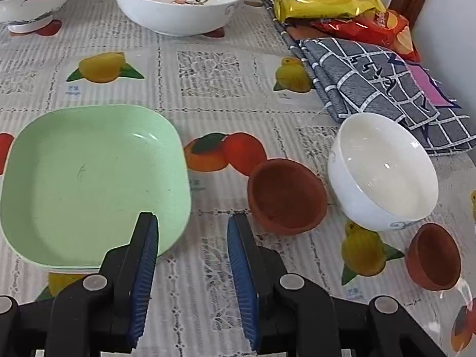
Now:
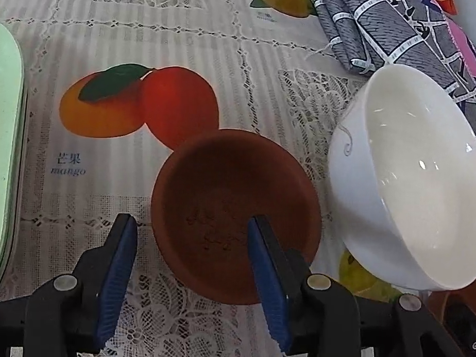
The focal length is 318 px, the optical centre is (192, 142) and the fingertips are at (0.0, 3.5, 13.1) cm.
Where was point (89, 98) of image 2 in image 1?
[197, 152]
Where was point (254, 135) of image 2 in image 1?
[288, 161]
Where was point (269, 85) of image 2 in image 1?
[291, 137]
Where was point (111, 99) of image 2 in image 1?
[208, 151]
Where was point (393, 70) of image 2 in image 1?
[357, 118]
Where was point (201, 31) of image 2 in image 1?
[248, 110]
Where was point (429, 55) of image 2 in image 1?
[385, 102]
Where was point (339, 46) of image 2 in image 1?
[330, 107]
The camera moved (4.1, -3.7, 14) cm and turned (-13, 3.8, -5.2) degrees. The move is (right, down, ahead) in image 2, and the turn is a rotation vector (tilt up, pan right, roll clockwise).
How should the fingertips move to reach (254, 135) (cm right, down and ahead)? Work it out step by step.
Match in image 1: (288, 161)
Lens distortion: small
Corrected for the turn = (288, 161) rotated by (13, -3.8, 5.2) degrees = (267, 96)
Parallax in y = 96 − 135 = -39 px
Pixels from centre = 96 − 142 = -46 px
Depth = (focal length × move down − pixels from centre × move ahead) ÷ parallax = (318 × (-3.7) − (-46) × 14) ÷ (-39) = (-1176.6 − (-644)) ÷ (-39) = -532.6 ÷ (-39) = 13.7 cm
Right of the camera = (x − centre x) × depth ÷ focal length = (254 − 192) × 13.7 ÷ 318 = 2.7 cm
Down from the camera = (y − centre y) × depth ÷ focal length = (135 − 142) × 13.7 ÷ 318 = -0.3 cm
From the fingertips = (right, down, depth) − fingertips = (2.7, -0.3, 13.7) − (0.0, 3.5, 13.1) = (2.7, -3.8, 0.6) cm
Would closing now pinch that exact spot? no
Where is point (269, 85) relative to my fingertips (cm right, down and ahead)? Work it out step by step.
Match in image 1: (291, 137)
Lens distortion: too large to triangulate
Depth ≈ 19.1 cm
Right of the camera ≈ 4.8 cm
Down from the camera ≈ -3.6 cm
From the fingertips = (right, down, depth) − fingertips = (4.8, -3.6, 19.1) − (0.0, 3.5, 13.1) = (4.8, -7.1, 6.0) cm
Would closing now pinch that exact spot? no
